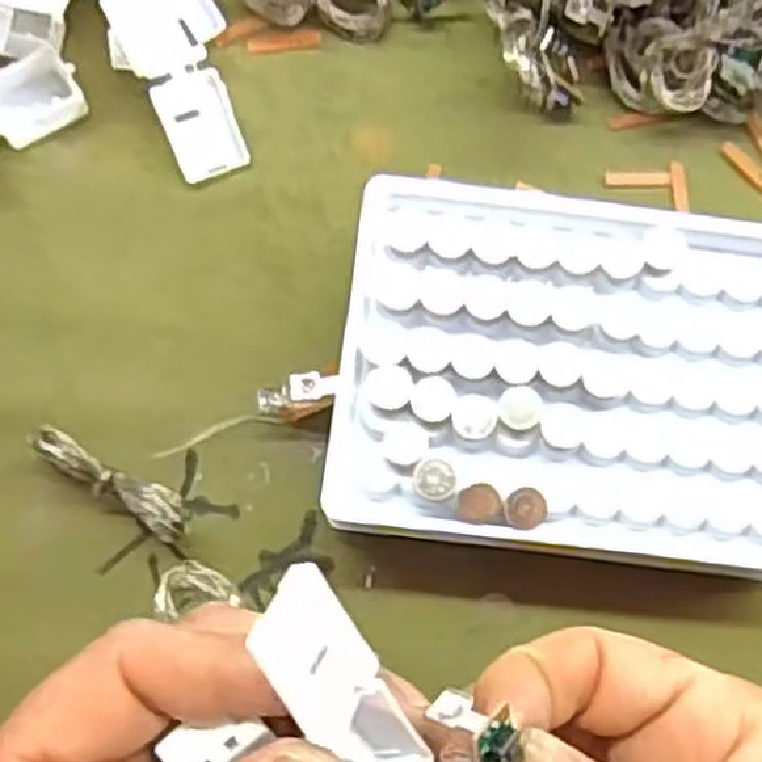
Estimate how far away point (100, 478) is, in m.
0.273
